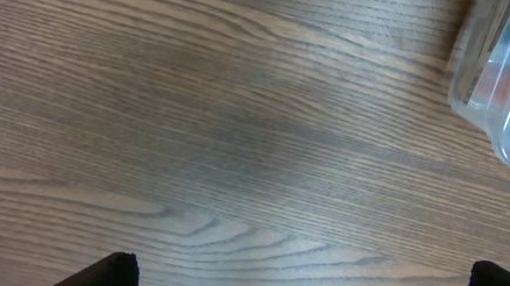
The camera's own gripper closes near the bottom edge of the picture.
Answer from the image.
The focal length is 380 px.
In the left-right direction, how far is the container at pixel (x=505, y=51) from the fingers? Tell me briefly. 108mm to the right, roughly.
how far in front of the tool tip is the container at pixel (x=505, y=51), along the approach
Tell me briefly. 127mm along the approach axis.
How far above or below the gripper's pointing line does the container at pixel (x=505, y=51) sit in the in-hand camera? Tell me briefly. Target offset 28mm up.
